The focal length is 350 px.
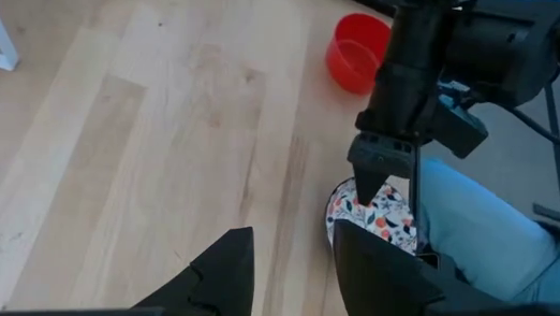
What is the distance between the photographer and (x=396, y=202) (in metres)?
0.427

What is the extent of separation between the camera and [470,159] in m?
1.807

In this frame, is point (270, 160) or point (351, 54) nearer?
point (270, 160)

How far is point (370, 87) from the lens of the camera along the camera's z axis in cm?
50.4

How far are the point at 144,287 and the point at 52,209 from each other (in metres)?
0.118

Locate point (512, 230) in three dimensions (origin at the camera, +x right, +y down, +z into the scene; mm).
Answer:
(271, 85, 418)

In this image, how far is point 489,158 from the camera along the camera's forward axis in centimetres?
186.9

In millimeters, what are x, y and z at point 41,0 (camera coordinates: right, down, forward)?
(-278, -183, 390)

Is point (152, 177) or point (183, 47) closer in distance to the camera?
point (152, 177)

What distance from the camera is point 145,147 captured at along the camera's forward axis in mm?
376

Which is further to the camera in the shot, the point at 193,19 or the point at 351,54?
the point at 351,54

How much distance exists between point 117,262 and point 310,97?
31.9 centimetres

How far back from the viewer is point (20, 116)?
339 millimetres

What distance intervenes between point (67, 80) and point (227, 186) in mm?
212

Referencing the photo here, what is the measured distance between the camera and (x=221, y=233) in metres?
0.376

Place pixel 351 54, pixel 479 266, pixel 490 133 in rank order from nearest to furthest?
pixel 479 266 < pixel 351 54 < pixel 490 133

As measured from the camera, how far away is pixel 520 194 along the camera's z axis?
1863mm

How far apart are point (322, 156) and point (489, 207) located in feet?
0.691

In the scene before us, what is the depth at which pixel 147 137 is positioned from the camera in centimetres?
38.2

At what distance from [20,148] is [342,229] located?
360 millimetres

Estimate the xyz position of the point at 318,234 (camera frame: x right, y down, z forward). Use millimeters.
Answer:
(45, 93, 420)

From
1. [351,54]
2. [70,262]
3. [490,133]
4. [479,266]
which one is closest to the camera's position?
[70,262]
